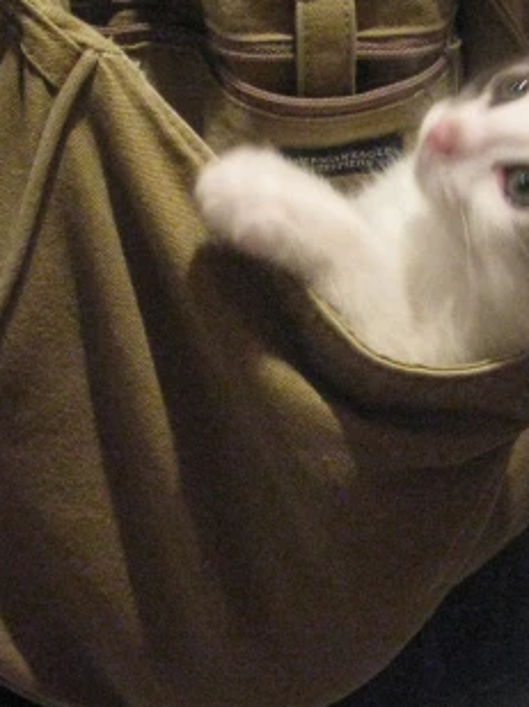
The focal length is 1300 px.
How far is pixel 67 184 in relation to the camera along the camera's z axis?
1.61 ft

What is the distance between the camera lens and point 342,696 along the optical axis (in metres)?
0.58

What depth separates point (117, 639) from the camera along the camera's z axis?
545mm

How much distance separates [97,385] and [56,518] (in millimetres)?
59

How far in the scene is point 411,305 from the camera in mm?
632

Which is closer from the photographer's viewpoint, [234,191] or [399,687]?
[234,191]

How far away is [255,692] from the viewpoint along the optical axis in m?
0.56

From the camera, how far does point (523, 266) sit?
0.63 metres

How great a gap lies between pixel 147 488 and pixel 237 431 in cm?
5

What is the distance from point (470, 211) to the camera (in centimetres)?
64

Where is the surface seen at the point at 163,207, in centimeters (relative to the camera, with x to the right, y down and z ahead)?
(-4, -5, 49)

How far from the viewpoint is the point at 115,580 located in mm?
540

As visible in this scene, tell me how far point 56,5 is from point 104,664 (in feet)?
0.88

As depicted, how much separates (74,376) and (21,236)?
6cm

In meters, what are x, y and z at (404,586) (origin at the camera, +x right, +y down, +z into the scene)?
(0.06, 0.10, 0.55)

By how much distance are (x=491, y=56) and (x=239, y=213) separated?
179 millimetres

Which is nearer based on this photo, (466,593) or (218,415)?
(218,415)

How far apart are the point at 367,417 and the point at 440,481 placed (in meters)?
0.05

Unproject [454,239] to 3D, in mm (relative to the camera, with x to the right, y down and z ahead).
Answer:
(95, -57, 650)

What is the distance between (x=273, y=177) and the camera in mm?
502

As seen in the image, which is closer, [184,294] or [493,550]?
[184,294]
